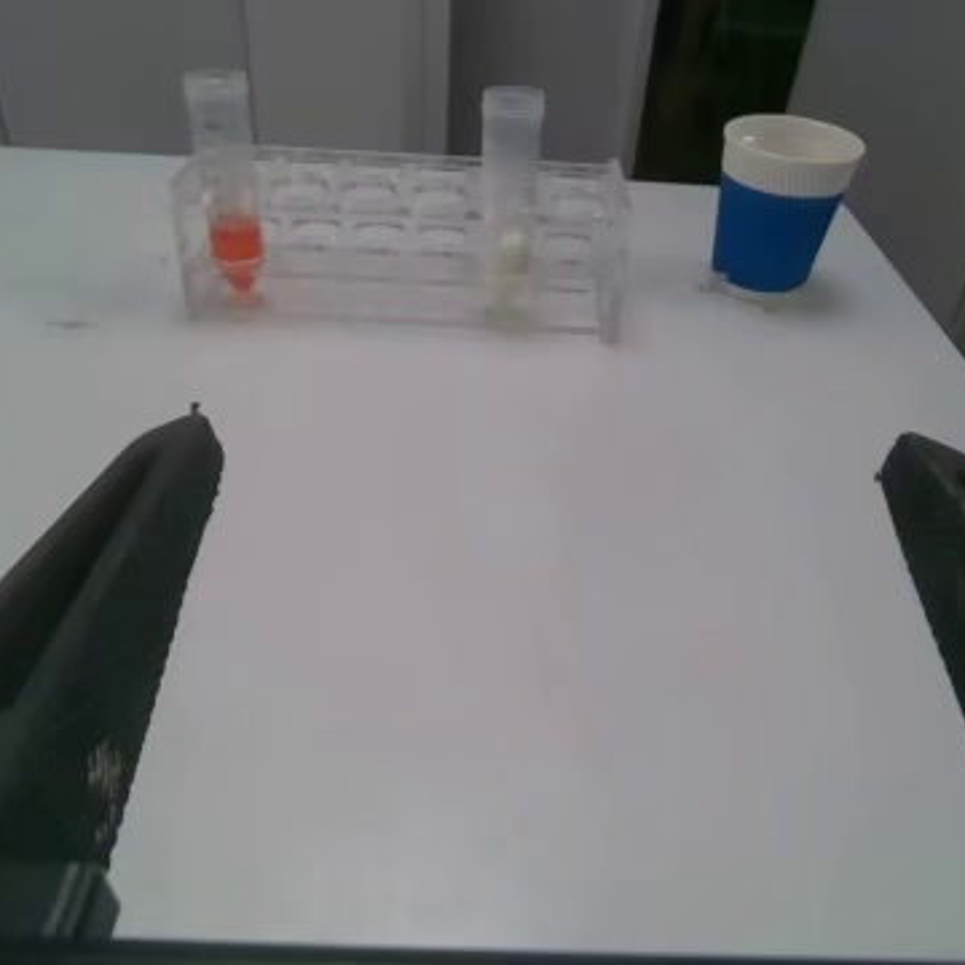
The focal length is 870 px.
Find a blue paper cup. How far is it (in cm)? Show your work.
Position in the image: (792, 156)
Edges: (779, 294), (796, 117)
Size in pixels = √((796 - 779)² + (294 - 117)²) = 178 px
Real size ≈ 10.3 cm
Depth = focal length · real size / size in pixels = 870 · 10.3 / 178 = 50.3 cm
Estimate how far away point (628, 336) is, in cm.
48.5
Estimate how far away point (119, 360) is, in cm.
44.6
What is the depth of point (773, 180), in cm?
47.4
